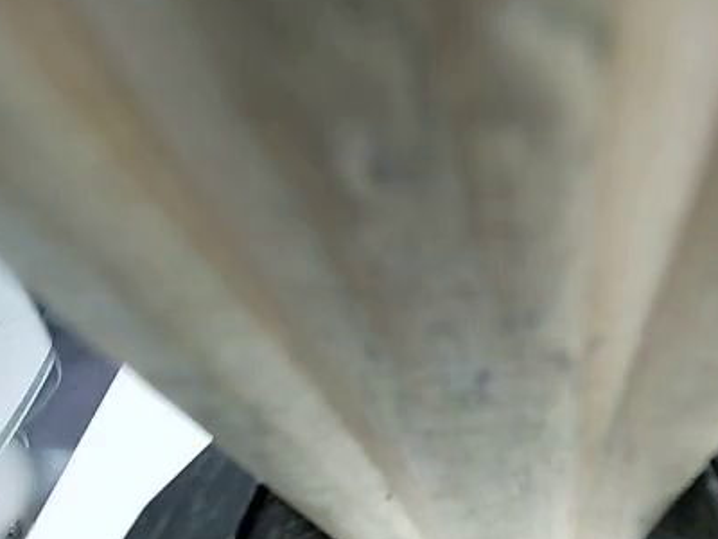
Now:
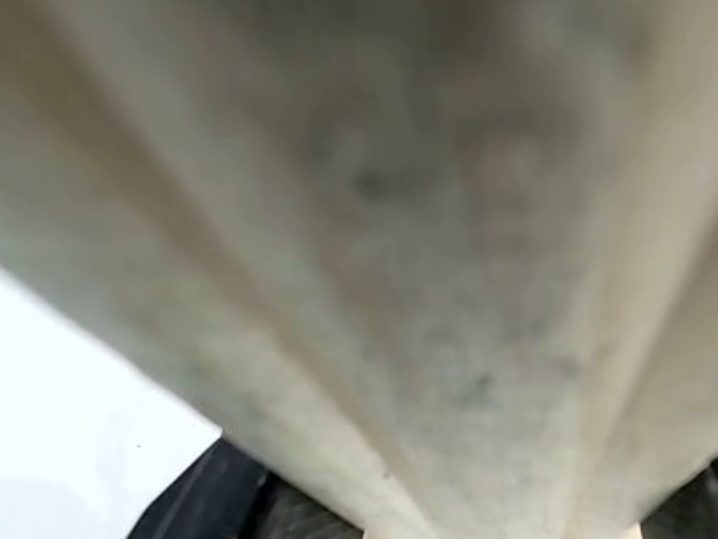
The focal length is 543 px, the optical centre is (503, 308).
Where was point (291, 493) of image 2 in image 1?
on the gripper
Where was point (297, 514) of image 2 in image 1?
on the gripper
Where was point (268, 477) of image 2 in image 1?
on the gripper
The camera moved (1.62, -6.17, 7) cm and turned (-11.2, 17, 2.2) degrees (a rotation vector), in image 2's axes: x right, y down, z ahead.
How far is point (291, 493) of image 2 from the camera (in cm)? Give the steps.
In image 1: it moves with the camera, so can't triangulate
Depth by eye ≈ 6.4 cm
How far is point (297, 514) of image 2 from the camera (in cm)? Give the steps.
In image 1: it moves with the camera, so can't triangulate
Depth by eye ≈ 6.5 cm
